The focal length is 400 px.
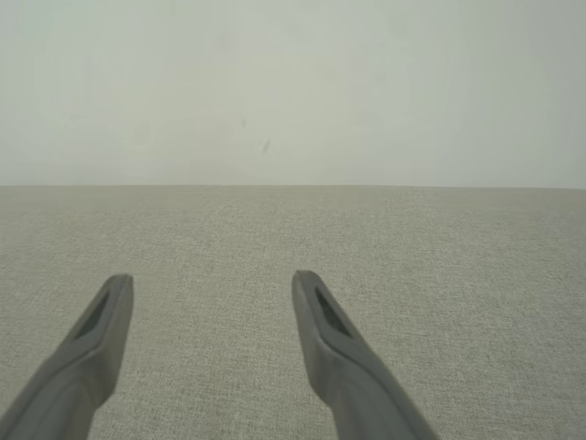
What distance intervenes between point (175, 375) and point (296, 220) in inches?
8.02

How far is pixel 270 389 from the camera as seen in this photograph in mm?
215

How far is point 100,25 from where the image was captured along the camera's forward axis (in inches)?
22.93

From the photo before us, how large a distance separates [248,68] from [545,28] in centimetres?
37.4

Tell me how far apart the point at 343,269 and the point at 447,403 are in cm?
12.3

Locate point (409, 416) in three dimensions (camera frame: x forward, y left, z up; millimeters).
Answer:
(68, -20, -34)

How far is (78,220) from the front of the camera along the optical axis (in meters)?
0.388

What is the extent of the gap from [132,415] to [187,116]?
20.35 inches

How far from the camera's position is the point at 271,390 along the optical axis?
0.214 metres

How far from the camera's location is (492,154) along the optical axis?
623 millimetres

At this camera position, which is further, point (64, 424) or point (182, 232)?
point (182, 232)

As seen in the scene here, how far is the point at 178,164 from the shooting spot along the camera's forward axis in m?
0.664

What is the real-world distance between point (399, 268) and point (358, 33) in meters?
0.380

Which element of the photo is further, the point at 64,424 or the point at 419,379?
the point at 419,379

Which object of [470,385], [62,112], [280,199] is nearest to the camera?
[470,385]

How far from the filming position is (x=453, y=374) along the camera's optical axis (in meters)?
0.228

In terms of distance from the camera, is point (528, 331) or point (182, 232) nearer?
point (528, 331)

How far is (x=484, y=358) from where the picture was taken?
0.783 ft

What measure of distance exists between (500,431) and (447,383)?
0.033 meters

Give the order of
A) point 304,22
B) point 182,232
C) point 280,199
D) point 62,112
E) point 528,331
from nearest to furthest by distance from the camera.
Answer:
1. point 528,331
2. point 182,232
3. point 280,199
4. point 304,22
5. point 62,112

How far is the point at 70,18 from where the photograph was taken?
580 millimetres

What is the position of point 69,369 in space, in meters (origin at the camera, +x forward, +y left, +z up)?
(0.070, 0.044, -0.029)

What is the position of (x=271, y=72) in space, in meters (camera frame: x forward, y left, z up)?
(0.598, 0.033, 0.209)
